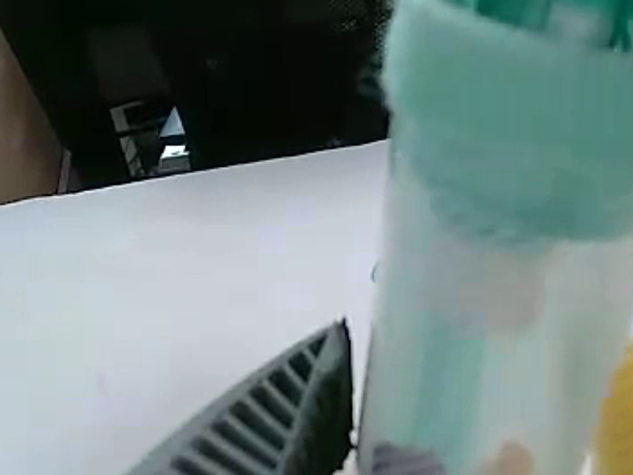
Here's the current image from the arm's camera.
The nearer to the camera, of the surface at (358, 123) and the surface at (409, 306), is the surface at (409, 306).
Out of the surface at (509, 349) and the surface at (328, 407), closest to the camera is the surface at (509, 349).
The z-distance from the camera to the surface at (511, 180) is 7.6 cm.
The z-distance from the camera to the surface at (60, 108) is 137.0 cm.
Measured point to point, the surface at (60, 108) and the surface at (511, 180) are 138.1 cm apart.
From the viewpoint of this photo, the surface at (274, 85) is 60.7 cm away.
